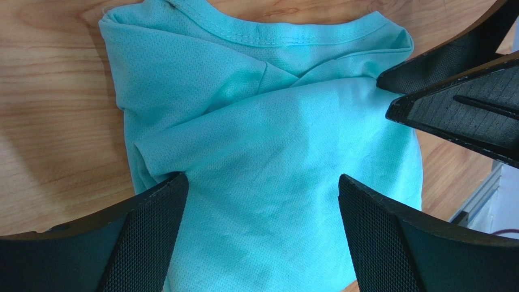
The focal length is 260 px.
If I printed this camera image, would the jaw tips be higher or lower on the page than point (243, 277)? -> higher
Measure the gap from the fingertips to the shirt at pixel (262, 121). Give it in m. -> roughly 0.035 meters
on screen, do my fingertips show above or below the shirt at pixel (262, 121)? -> below
